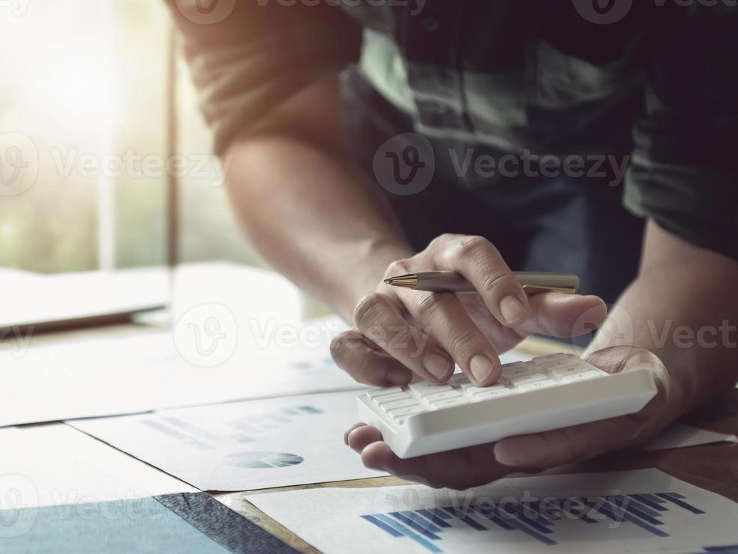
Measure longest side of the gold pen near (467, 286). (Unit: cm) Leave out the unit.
12.8
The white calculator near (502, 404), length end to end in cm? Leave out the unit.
17.2
